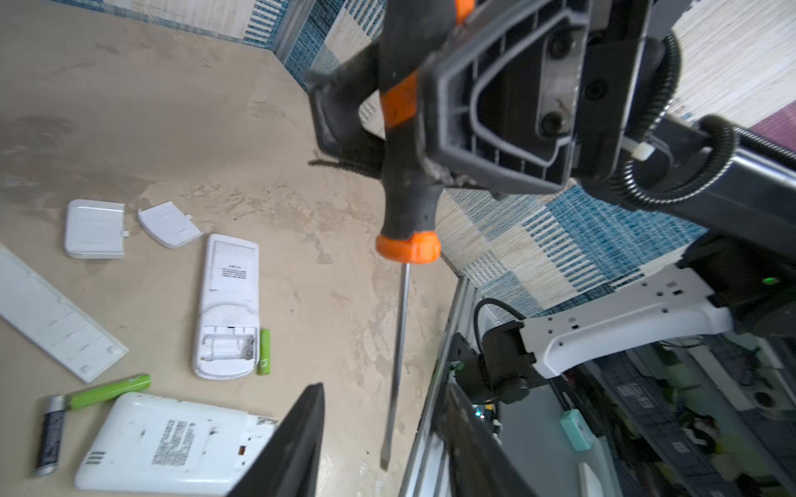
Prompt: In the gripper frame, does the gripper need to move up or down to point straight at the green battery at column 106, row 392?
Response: Down.

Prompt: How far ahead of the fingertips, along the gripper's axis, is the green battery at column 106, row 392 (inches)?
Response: Approximately 3.0 in.

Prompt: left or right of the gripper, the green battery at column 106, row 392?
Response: Left!

